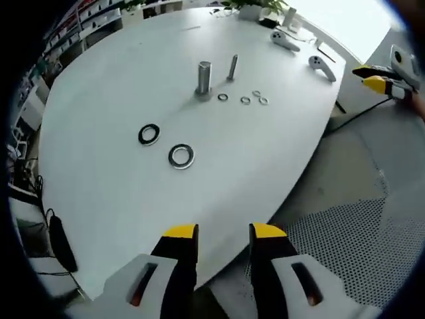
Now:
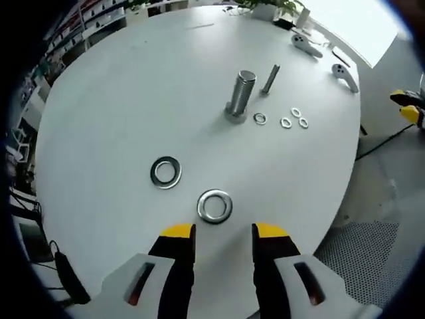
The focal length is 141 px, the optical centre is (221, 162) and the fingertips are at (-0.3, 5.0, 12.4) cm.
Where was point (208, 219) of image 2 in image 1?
[176, 165]
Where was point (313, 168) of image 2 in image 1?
[270, 134]
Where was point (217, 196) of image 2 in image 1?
[183, 147]
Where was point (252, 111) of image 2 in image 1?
[217, 92]
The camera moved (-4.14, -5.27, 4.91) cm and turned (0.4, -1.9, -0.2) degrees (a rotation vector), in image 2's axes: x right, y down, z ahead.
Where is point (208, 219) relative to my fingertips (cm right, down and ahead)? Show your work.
Same point in image 1: (176, 165)
Lens distortion: small
Corrected for the turn = (176, 165) rotated by (-0.4, 1.9, 0.2) degrees = (181, 166)
Parallax in y = 166 - 219 = -53 px
Pixels from centre = 166 - 162 = 4 px
Depth = (focal length * move down - pixels from centre * move ahead) / parallax = (141 * (-5.27) - 4 * 4.91) / (-53) = (-743.07 - 19.64) / (-53) = -762.71 / (-53) = 14.4 cm
Right of the camera ≈ -1.4 cm
Down from the camera ≈ 6.2 cm
From the fingertips = (right, down, depth) - fingertips = (-1.4, 6.2, 14.4) - (-0.3, 5.0, 12.4) = (-1.1, 1.2, 2.0) cm
Between the fingers? no
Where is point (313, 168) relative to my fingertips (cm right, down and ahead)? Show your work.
Same point in image 1: (270, 134)
Lens distortion: too large to triangulate
Estimated depth ≈ 16.7 cm
Right of the camera ≈ 12.9 cm
Down from the camera ≈ 0.8 cm
From the fingertips = (right, down, depth) - fingertips = (12.9, 0.8, 16.7) - (-0.3, 5.0, 12.4) = (13.2, -4.2, 4.3) cm
Between the fingers? no
